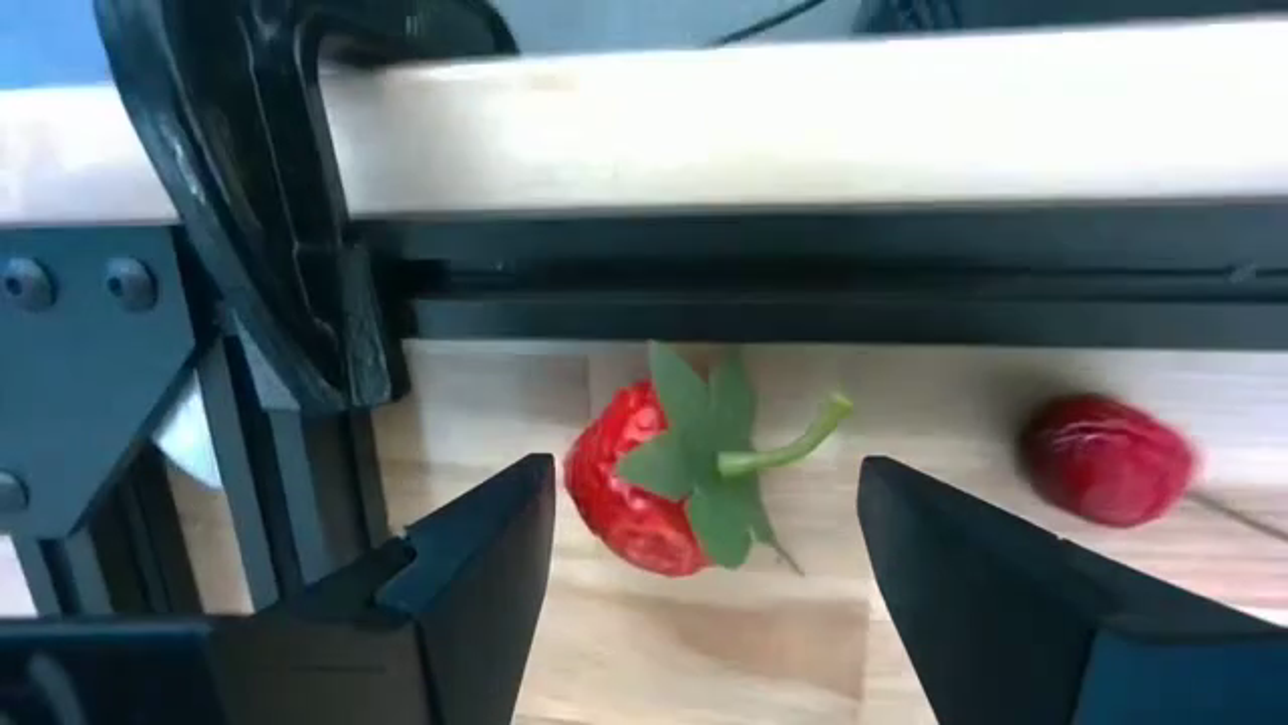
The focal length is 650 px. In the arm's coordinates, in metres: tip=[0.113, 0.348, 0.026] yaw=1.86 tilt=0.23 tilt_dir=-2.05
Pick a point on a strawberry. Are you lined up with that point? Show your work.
Strawberry: pixel (649, 484)
Going straight down, the gripper lands at: (709, 483)
Error right in the image ≈ -0.009 m
Error up in the image ≈ 0.001 m
Image right, in the arm's axes = (cos(yaw), sin(yaw)) = (cos(1.86), sin(1.86)) = (-0.285, 0.958)
Image up, in the arm's axes = (-sin(yaw), cos(yaw)) = (-0.958, -0.285)
Move = error right × image right + error up × image up = -0.009 × (-0.285, 0.958) + 0.001 × (-0.958, -0.285) = (0.002, -0.009) m
New position = tip + move = (0.113, 0.348) + (0.002, -0.009) = (0.115, 0.339) m
Distance to move = √(0.002² + (-0.009)²) = 0.009 m
Lined up (within 0.02 m)? 0.009 < 0.02, so yes
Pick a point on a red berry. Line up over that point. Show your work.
Red berry: pixel (1105, 458)
Going straight down, the gripper lands at: (709, 483)
Error right in the image ≈ 0.062 m
Error up in the image ≈ 0.006 m
Image right, in the arm's axes = (cos(yaw), sin(yaw)) = (cos(1.86), sin(1.86)) = (-0.285, 0.958)
Image up, in the arm's axes = (-sin(yaw), cos(yaw)) = (-0.958, -0.285)
Move = error right × image right + error up × image up = 0.062 × (-0.285, 0.958) + 0.006 × (-0.958, -0.285) = (-0.023, 0.058) m
New position = tip + move = (0.113, 0.348) + (-0.023, 0.058) = (0.090, 0.406) m
Distance to move = √((-0.023)² + 0.058²) = 0.062 m
Lined up before moving (within 0.02 m)? 0.062 ≥ 0.02, so no
